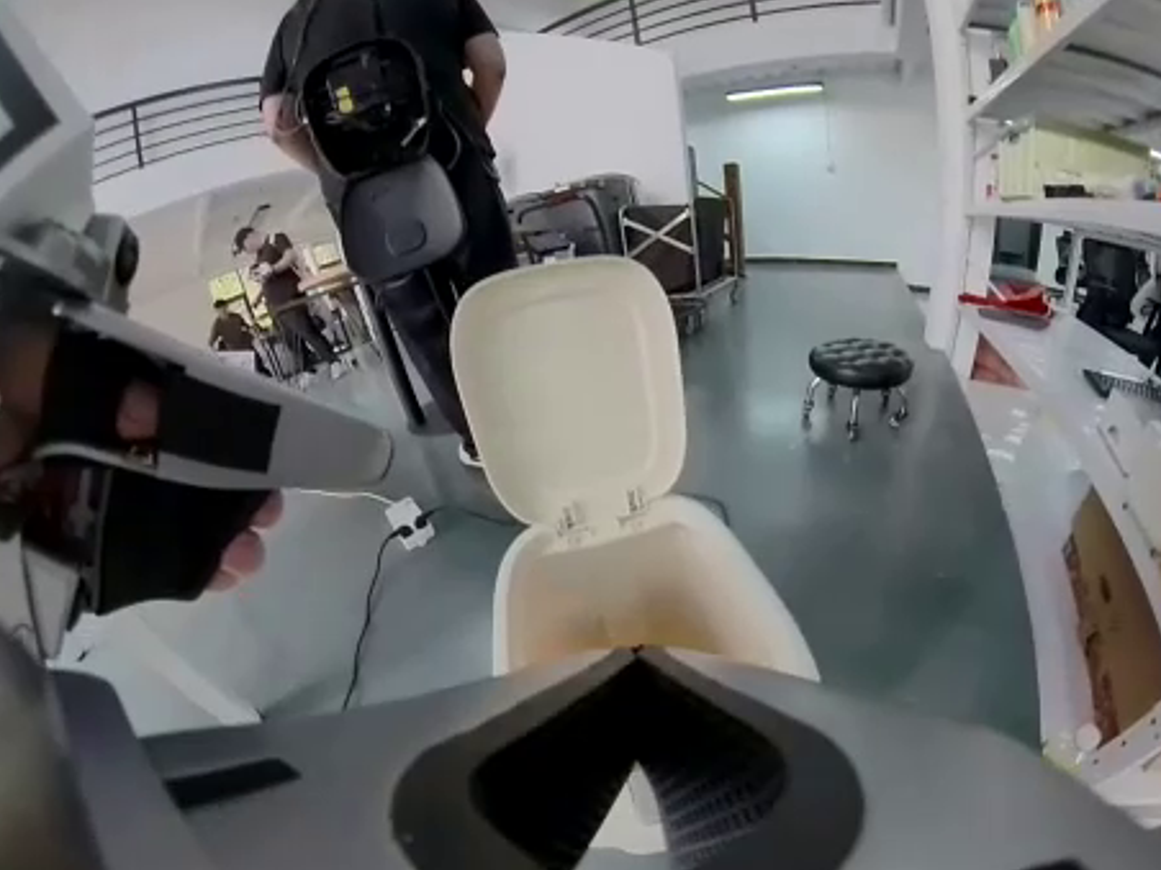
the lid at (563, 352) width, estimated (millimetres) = 184
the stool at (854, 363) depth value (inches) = 41.5
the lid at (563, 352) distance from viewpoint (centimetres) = 31.8
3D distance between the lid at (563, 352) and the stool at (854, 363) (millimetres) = 1043
